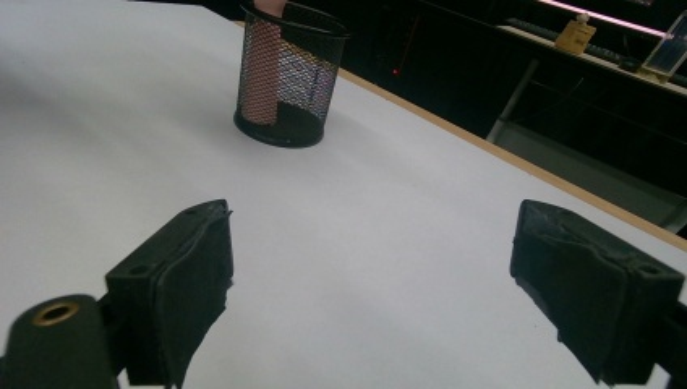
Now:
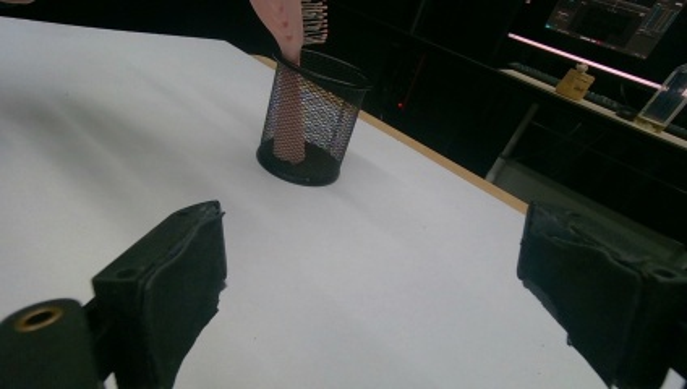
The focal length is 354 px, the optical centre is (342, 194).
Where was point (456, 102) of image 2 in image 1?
[452, 65]
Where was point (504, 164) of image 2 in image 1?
[504, 126]
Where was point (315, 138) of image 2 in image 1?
[292, 95]
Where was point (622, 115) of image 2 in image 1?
[625, 67]
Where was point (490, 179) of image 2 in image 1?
[490, 139]
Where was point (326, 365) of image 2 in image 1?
[307, 330]
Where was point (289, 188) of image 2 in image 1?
[269, 151]
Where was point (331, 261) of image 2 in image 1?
[314, 223]
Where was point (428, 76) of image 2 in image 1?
[422, 39]
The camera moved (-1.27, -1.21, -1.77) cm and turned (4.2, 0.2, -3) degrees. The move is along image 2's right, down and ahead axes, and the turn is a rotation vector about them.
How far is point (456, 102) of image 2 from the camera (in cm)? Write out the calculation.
Match in image 1: (452, 65)
Lens distortion: small
With the camera's turn undone = (452, 65) rotated by (-4.2, -0.2, 3) degrees = (454, 99)
Shift in y = 99 - 102 = -3 px, too small to triangulate
Depth by eye ≈ 168.3 cm
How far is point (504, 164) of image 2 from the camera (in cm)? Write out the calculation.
Match in image 1: (504, 126)
Lens distortion: small
With the camera's turn undone = (504, 126) rotated by (-4.2, -0.2, 3) degrees = (503, 161)
Shift in y = 161 - 164 = -3 px, too small to triangulate
Depth by eye ≈ 163.9 cm
